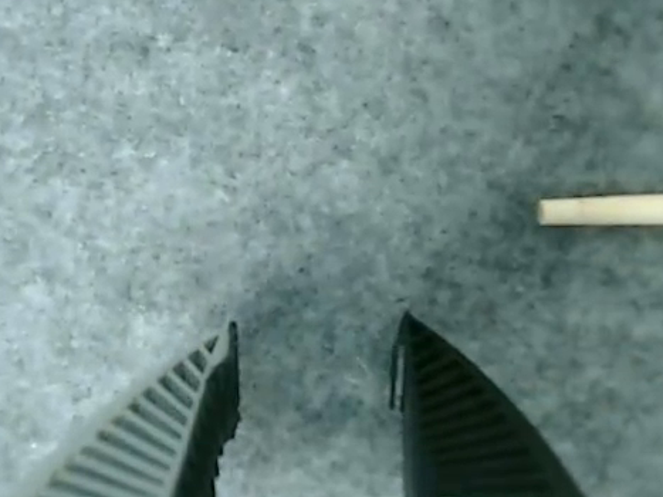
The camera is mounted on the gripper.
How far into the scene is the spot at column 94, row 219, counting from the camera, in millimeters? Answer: 149 millimeters
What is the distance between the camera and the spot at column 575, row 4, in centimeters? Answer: 13.8 centimeters
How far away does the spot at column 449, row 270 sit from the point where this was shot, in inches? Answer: 6.0 inches
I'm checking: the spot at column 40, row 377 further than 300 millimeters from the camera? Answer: no
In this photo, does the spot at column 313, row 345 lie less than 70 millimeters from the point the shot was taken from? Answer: no
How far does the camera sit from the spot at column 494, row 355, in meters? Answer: 0.158 meters
